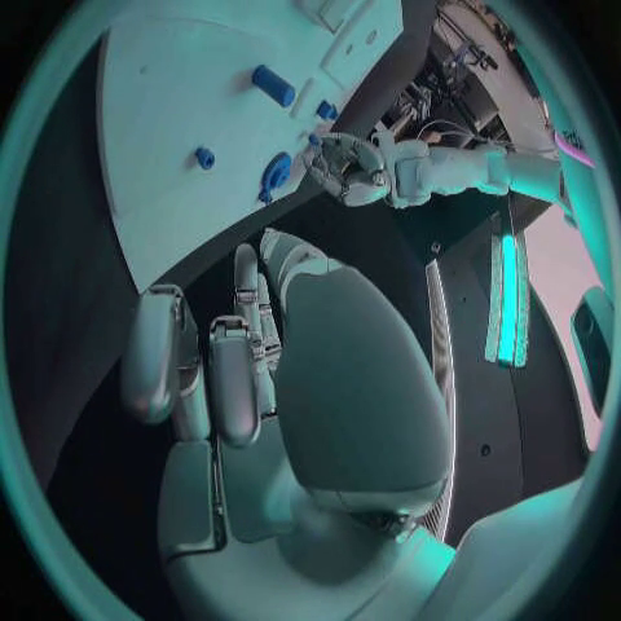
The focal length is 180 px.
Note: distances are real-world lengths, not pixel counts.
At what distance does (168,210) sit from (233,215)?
13.8 cm

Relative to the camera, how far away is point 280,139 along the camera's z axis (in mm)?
203

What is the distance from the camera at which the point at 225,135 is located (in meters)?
0.126

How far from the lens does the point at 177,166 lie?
0.106 meters

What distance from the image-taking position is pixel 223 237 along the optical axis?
0.292 meters

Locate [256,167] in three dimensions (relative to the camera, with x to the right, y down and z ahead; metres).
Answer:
(-0.071, -0.165, 0.213)

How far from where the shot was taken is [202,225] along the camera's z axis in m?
0.203

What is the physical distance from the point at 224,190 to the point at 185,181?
0.072 m

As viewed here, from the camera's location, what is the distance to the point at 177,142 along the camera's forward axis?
0.299ft

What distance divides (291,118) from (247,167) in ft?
0.273

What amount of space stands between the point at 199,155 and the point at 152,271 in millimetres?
130

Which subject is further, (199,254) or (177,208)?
(199,254)

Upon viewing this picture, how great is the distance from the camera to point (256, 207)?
31.5 cm

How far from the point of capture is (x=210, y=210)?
0.640ft

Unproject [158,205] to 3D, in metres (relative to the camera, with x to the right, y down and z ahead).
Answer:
(-0.136, -0.077, 0.115)

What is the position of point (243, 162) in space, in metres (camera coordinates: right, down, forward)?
(-0.079, -0.150, 0.182)

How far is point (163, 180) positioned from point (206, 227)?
11.3 cm

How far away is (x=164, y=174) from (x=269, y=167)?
6.85 inches

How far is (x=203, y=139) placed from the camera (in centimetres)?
10.9
